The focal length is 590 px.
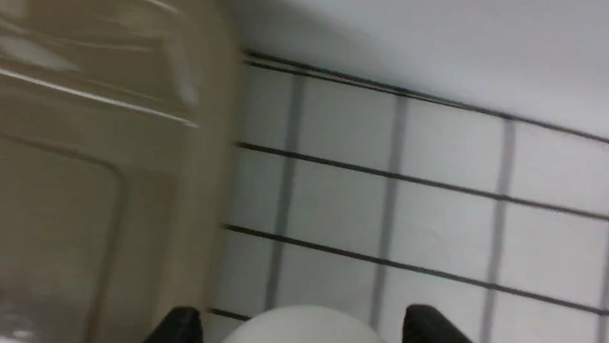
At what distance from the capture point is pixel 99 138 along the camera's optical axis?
266 mm

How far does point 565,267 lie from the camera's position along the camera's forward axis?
10.03 inches

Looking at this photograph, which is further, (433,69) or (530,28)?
(433,69)

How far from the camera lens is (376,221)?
259 millimetres

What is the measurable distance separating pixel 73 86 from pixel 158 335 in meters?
0.197

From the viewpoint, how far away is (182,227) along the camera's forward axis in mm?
258

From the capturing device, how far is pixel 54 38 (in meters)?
0.266

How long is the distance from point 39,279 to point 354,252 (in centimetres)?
14.3

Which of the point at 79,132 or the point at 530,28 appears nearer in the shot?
the point at 530,28

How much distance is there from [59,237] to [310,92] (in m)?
0.131

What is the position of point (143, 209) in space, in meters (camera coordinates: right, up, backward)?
(-0.073, -0.017, -0.263)

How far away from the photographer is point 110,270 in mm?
262

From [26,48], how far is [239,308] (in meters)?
0.153

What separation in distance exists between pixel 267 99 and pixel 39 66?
0.105m

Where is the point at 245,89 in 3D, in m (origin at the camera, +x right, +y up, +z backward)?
(-0.027, 0.037, -0.265)

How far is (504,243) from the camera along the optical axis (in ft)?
0.841

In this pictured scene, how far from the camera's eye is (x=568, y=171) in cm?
25.7

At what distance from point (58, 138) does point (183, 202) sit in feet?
0.214

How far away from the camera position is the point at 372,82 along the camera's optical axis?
26.3cm

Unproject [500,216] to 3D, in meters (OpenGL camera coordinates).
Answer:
(0.084, -0.019, -0.257)
